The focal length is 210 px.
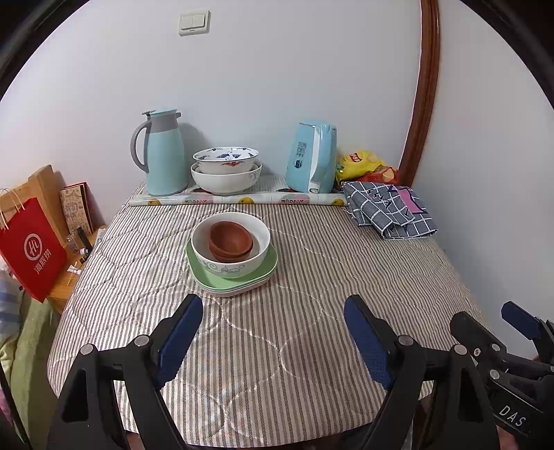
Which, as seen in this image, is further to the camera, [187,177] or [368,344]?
[187,177]

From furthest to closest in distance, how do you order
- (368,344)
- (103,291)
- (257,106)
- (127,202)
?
(257,106) → (127,202) → (103,291) → (368,344)

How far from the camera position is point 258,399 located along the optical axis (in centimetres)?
20.7

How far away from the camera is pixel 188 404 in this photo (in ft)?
0.61

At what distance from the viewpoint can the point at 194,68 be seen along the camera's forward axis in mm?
441

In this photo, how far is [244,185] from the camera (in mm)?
520

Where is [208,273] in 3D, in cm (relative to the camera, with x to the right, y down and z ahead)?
(-10.8, 5.5, 33.9)

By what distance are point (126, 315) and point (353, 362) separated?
351mm

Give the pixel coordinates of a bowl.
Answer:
[231,258]

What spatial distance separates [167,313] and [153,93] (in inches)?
24.60

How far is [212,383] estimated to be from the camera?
0.709ft

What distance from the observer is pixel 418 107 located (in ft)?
1.78

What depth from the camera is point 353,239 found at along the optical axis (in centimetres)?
46.3

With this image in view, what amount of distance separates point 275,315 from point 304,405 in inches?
5.54

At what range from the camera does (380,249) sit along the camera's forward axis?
0.45 meters

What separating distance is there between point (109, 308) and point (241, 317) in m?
0.23

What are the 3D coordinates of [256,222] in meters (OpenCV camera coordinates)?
(-0.029, -0.031, 0.357)

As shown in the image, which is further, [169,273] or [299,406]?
[169,273]
